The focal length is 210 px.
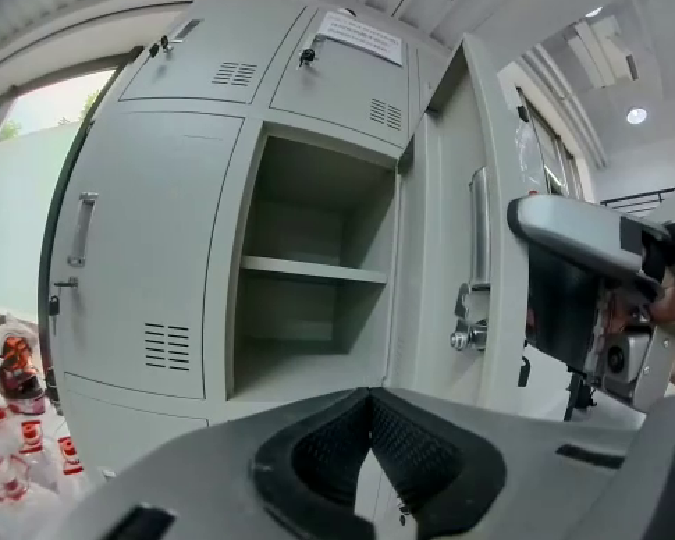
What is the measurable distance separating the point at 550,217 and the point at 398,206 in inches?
11.49

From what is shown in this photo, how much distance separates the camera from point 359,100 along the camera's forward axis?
350 millimetres

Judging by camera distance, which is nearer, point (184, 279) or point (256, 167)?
point (184, 279)

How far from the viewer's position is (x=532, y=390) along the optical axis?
36.2 cm

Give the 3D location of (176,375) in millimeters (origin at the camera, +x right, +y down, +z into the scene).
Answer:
(-224, 137, 235)

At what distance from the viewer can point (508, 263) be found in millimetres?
95

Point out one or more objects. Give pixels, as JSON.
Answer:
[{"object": "door", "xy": [440, 253]}]

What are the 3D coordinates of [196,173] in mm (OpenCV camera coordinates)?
(-201, -138, 265)

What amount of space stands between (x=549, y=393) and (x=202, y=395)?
0.878 m

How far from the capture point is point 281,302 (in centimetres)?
67.0

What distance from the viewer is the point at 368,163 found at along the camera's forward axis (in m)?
0.387

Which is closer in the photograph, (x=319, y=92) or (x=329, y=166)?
(x=319, y=92)

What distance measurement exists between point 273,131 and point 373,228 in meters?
0.291

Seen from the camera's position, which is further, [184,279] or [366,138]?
[366,138]

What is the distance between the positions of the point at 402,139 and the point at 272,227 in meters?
0.477

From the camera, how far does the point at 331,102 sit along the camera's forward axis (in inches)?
13.12

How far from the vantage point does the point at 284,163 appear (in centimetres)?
41.9

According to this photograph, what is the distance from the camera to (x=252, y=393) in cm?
28.6
